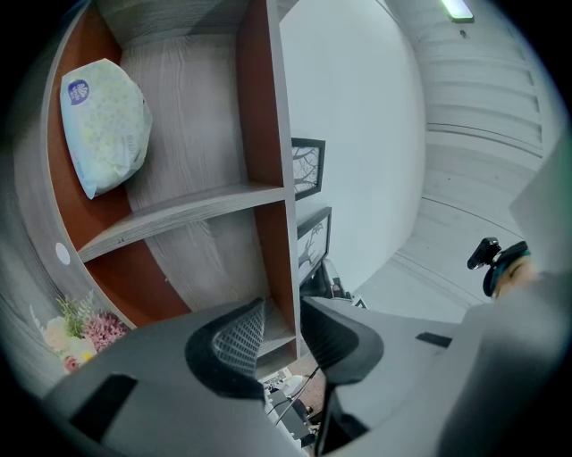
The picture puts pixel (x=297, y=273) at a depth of 17.0 cm.
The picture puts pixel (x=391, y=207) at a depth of 61.1 cm.
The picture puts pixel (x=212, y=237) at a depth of 22.5 cm.
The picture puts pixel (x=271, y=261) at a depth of 23.6 cm.
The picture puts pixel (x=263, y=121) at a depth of 11.6 cm.
